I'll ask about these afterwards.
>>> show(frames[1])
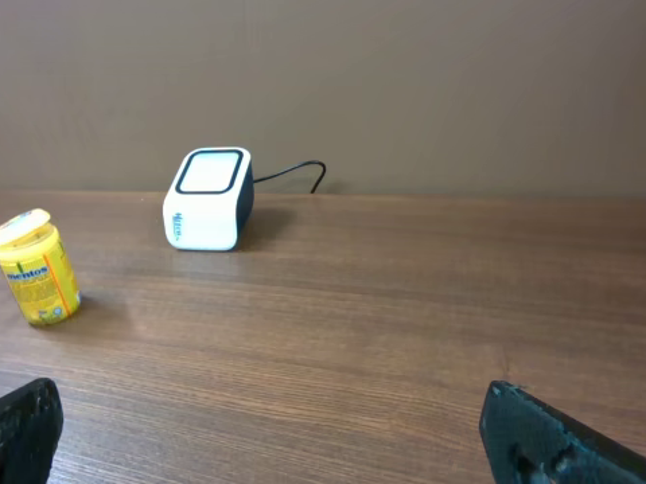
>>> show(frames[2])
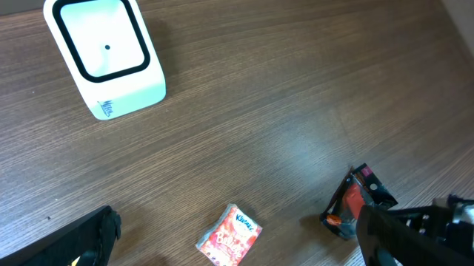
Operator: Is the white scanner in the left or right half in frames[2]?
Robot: left
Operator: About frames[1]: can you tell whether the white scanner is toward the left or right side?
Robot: left
